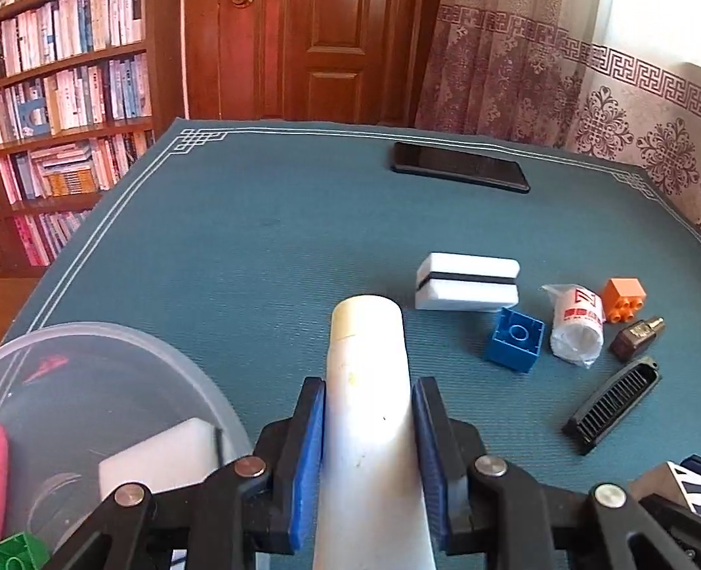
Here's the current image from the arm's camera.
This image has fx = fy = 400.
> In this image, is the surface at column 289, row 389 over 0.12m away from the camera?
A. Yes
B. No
A
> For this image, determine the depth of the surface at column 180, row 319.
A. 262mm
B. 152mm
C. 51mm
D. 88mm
A
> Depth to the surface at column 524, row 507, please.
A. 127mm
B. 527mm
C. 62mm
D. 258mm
C
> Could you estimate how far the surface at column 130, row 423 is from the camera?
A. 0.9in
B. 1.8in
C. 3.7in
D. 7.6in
D
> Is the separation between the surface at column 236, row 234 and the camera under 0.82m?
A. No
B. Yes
B
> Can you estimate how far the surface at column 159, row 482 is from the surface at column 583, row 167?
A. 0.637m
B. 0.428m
A
